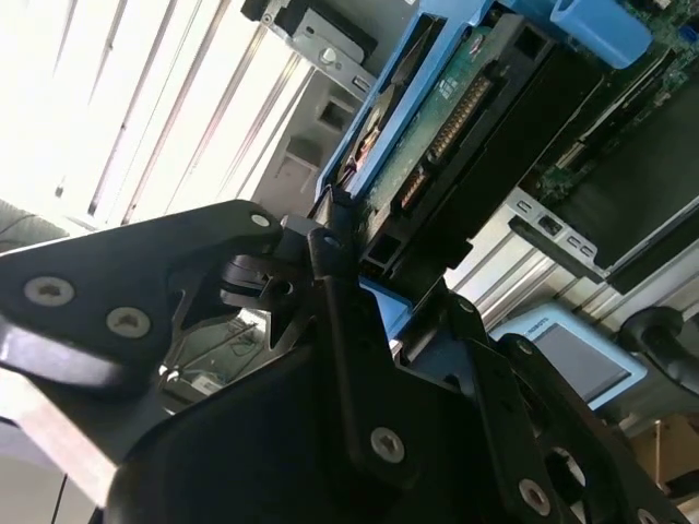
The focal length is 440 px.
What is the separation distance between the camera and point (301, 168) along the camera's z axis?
0.449 metres

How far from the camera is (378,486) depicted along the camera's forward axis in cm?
6.0

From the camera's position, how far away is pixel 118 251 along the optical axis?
80 mm

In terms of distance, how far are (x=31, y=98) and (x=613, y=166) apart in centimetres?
61.3

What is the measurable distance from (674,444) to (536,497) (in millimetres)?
2446

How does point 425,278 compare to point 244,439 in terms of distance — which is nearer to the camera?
point 244,439

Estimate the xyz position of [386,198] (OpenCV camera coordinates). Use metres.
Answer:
(0.011, -0.018, 0.127)

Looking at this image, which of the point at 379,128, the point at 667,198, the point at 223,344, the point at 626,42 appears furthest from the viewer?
the point at 223,344

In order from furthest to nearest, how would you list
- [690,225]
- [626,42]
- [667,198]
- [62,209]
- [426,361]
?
[62,209] > [667,198] > [690,225] > [426,361] > [626,42]

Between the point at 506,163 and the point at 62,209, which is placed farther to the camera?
the point at 62,209

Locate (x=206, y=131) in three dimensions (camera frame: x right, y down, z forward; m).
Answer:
(-0.153, -0.140, 0.471)

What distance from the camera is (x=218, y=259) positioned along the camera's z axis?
9.6cm

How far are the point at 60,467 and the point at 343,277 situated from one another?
6.4cm

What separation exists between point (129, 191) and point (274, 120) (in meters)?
0.199

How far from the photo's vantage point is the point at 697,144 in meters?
0.357

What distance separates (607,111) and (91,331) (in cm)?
41.8

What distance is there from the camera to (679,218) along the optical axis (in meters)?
0.324

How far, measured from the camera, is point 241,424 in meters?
0.065

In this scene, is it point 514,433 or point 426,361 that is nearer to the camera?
point 514,433

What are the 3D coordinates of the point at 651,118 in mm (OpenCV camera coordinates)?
(302, -141, 426)

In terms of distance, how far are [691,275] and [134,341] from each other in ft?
2.248

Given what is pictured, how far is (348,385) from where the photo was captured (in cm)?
7.2

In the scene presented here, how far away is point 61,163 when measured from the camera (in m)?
0.494
